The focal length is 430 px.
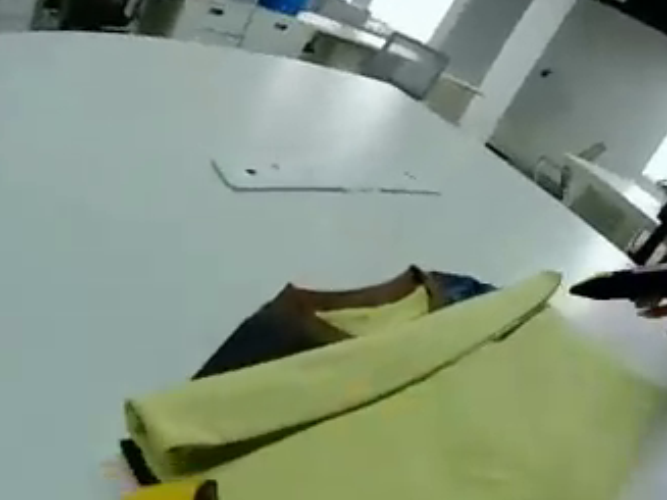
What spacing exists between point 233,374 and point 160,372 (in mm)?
39

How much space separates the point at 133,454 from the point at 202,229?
17.7 cm

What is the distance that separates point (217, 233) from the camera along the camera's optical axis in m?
0.30

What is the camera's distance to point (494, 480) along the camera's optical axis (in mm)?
190

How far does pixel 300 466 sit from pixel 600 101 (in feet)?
17.29

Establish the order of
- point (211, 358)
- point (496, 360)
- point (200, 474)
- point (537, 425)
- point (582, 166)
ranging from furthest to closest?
point (582, 166), point (496, 360), point (537, 425), point (211, 358), point (200, 474)

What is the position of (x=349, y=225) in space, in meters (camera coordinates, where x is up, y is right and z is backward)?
(0.021, 0.014, -0.381)

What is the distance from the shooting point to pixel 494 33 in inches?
149.59

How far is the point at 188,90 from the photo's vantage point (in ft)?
1.75

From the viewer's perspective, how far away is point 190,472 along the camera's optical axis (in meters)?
0.15

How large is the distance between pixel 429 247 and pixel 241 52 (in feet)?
2.25

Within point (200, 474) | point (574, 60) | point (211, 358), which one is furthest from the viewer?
point (574, 60)

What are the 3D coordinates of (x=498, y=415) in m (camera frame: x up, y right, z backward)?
(-0.101, 0.098, -0.234)

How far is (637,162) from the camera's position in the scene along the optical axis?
3.84 metres

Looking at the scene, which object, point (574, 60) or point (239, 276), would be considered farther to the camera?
point (574, 60)

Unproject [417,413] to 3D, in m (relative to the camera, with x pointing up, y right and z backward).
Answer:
(-0.088, 0.043, -0.217)

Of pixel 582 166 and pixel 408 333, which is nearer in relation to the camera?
pixel 408 333

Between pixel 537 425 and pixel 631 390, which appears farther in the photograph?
pixel 631 390

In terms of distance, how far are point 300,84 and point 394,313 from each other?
599 millimetres

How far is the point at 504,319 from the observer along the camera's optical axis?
314 mm

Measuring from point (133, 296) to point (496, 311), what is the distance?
260mm

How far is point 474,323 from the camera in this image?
0.973 feet

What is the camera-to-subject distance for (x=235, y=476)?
15.3 cm
